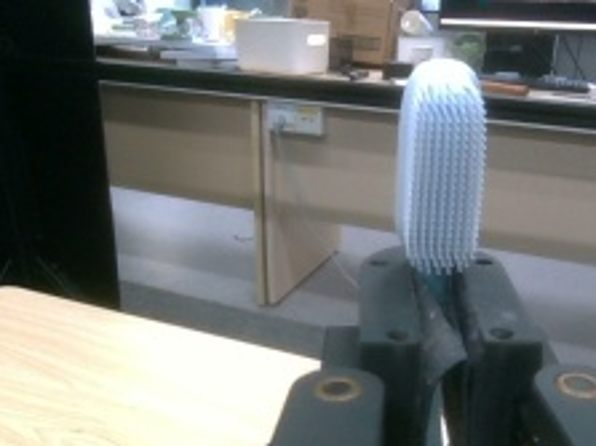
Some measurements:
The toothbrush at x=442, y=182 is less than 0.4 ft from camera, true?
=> Yep.
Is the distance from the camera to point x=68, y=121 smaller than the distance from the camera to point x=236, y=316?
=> Yep.
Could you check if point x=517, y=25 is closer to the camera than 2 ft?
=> Nope.
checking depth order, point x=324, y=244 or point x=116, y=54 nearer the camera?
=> point x=116, y=54
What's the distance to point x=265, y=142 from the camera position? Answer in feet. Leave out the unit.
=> 5.5
